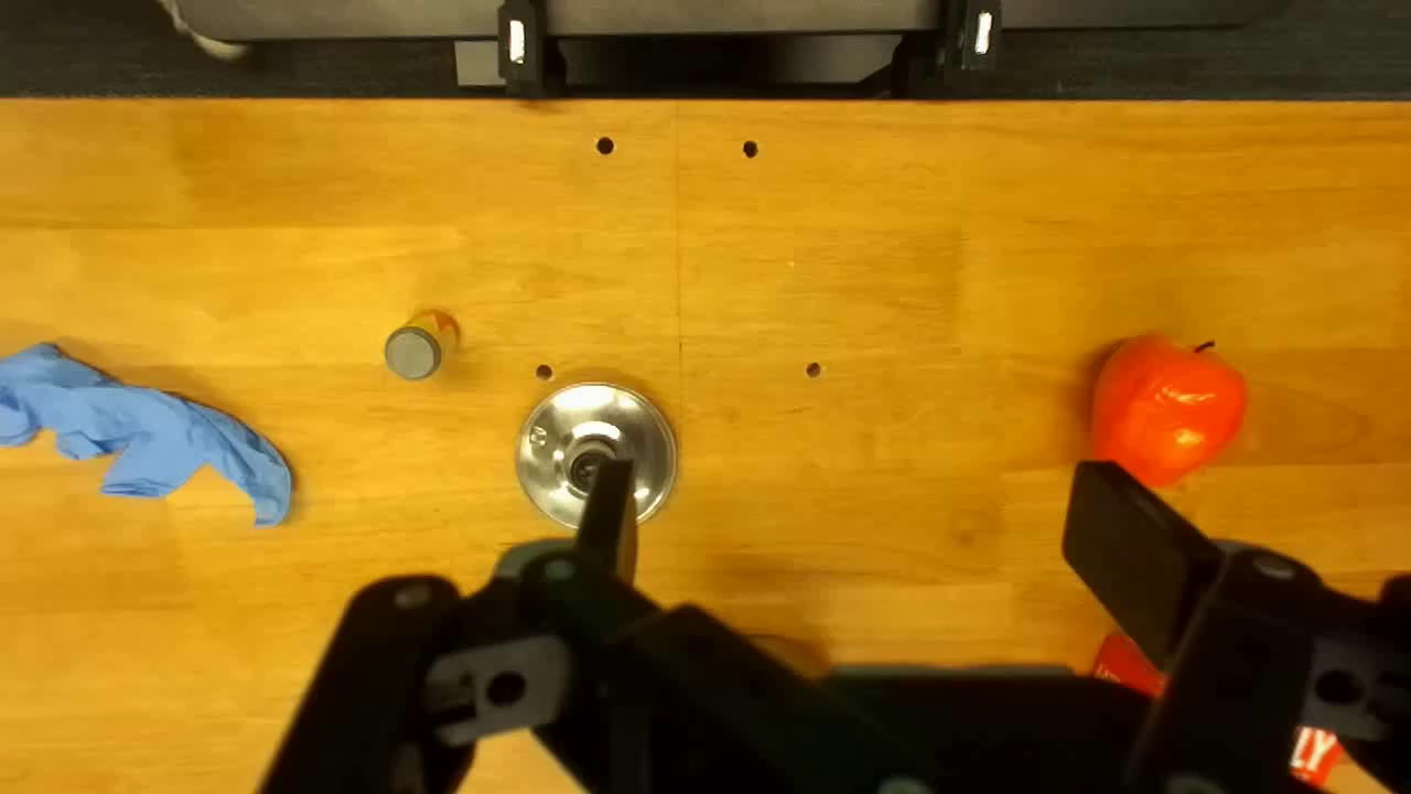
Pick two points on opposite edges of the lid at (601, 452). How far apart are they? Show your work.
Actual size: about 9.5 cm
Edges: (516, 462), (676, 445)
Size in the image = sqrt((676 - 516)^2 + (462 - 445)^2) = 161 px
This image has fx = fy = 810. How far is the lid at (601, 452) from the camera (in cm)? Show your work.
Distance from the camera = focal length * actual size / size in the image = 810 * 9.5 / 161 = 47.8 cm
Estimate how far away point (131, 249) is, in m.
0.45
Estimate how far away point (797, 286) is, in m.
0.47
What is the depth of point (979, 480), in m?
0.51
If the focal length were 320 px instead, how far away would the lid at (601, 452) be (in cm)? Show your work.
Distance from the camera = focal length * actual size / size in the image = 320 * 9.5 / 161 = 18.9 cm
